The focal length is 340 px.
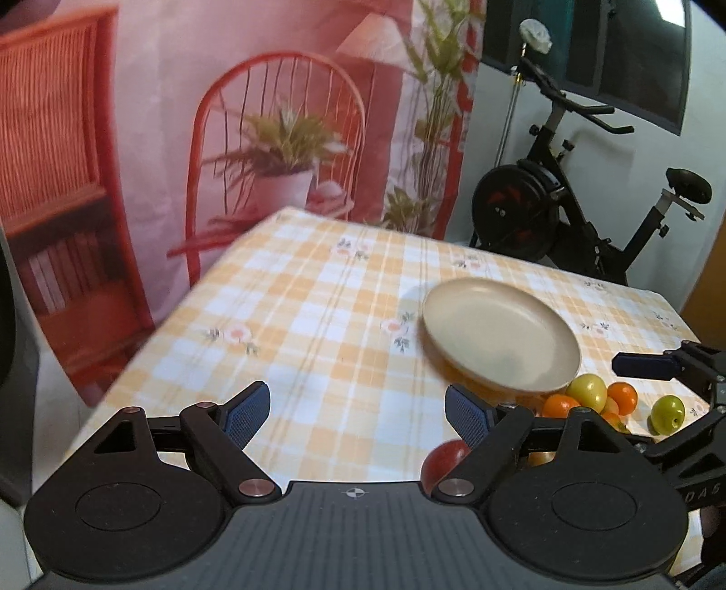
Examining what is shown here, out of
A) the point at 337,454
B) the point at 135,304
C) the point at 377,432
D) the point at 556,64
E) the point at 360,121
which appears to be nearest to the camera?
the point at 337,454

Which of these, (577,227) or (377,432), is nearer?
(377,432)

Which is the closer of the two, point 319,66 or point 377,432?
point 377,432

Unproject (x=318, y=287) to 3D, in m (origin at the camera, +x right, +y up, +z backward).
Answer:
(-0.045, 0.025, -0.419)

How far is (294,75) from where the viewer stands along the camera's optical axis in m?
0.512

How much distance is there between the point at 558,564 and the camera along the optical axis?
34 mm

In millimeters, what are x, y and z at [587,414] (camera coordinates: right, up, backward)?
(70, -32, -81)

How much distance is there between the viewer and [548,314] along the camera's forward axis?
388 mm

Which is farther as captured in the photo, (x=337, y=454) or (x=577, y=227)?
(x=577, y=227)

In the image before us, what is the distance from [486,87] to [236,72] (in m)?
1.387

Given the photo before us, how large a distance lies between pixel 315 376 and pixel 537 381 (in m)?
0.227

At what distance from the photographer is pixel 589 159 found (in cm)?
120.9

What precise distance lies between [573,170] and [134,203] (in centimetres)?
172.5

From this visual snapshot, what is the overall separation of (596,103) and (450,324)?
61.95 inches

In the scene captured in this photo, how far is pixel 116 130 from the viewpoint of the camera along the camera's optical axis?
352 millimetres

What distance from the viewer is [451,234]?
1.715 meters

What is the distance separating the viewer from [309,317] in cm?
36.7

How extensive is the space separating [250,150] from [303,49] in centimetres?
22.2

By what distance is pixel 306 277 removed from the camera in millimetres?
434

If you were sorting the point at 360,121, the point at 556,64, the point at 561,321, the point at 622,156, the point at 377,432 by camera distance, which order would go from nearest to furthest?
the point at 377,432 < the point at 561,321 < the point at 360,121 < the point at 622,156 < the point at 556,64

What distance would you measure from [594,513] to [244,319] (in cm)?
35.1

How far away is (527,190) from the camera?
1277 millimetres

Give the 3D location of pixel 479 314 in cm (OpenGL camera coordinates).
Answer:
(15.2, -0.8, -39.6)
